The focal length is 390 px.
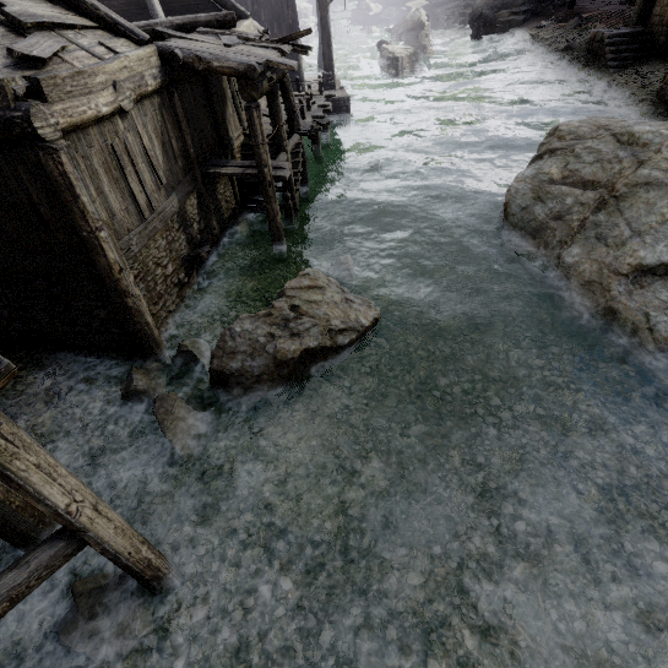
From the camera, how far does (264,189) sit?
38.7 feet

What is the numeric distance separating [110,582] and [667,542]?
8515 mm

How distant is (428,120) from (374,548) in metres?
25.1

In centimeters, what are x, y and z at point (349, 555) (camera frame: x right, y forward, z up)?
(25, 616, -361)

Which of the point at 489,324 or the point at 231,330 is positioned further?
the point at 489,324

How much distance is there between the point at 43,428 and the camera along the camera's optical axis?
792cm

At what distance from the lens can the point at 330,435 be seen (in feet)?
25.4

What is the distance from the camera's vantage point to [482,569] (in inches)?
233

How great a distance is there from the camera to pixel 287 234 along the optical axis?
14351 millimetres

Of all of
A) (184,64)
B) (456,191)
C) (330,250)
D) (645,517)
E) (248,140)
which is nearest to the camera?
(645,517)

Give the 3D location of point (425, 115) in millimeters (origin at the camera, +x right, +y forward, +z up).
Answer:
(5684, 25486, 13507)

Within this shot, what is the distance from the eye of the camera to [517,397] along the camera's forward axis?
8438 millimetres

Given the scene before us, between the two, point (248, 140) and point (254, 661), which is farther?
point (248, 140)

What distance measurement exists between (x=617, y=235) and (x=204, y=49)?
36.6ft

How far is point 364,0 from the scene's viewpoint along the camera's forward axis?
76259 millimetres

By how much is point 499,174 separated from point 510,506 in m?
15.2

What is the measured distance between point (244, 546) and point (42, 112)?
789 cm

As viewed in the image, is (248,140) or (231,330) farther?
(248,140)

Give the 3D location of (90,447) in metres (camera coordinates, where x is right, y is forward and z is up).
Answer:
(-4.92, 7.66, -2.31)

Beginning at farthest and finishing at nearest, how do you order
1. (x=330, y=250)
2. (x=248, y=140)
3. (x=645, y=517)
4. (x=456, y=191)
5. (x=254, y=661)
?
(x=456, y=191)
(x=248, y=140)
(x=330, y=250)
(x=645, y=517)
(x=254, y=661)

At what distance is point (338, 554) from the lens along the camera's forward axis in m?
6.18

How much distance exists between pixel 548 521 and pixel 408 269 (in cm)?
810

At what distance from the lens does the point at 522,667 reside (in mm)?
5000
